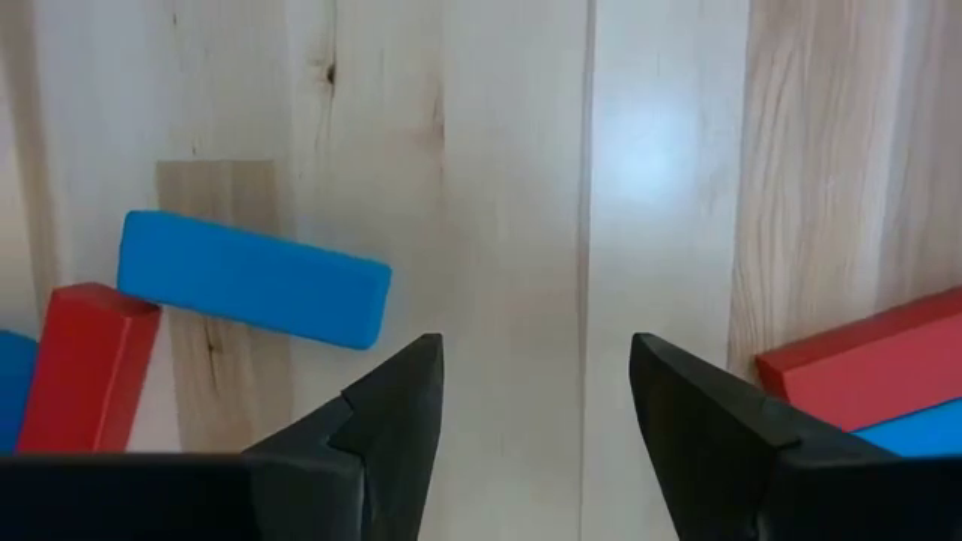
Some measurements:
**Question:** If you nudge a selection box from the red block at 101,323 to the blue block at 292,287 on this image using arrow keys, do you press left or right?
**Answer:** right

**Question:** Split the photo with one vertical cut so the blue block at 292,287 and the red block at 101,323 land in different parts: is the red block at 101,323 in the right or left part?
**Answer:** left

